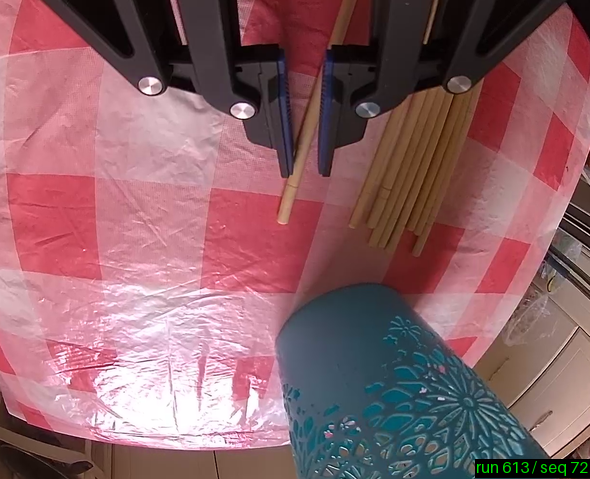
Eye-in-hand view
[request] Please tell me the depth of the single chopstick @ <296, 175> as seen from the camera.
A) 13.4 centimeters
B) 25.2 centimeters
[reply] A) 13.4 centimeters
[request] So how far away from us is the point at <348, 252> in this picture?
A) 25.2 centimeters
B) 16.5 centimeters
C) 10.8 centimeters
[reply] B) 16.5 centimeters
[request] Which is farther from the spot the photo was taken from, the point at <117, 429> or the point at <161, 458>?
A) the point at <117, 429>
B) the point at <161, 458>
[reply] B) the point at <161, 458>
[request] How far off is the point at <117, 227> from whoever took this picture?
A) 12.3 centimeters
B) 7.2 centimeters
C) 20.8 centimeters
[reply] A) 12.3 centimeters
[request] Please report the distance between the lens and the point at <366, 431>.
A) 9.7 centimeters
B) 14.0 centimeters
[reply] A) 9.7 centimeters
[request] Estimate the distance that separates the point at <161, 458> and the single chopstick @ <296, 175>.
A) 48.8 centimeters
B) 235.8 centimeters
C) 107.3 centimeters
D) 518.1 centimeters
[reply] C) 107.3 centimeters
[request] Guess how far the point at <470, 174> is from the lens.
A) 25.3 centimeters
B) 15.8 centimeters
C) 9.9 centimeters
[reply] B) 15.8 centimeters
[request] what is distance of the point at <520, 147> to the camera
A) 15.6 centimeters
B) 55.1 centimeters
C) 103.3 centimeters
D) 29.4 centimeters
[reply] A) 15.6 centimeters
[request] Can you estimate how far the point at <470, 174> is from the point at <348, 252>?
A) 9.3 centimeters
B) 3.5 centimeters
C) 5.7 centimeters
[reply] A) 9.3 centimeters
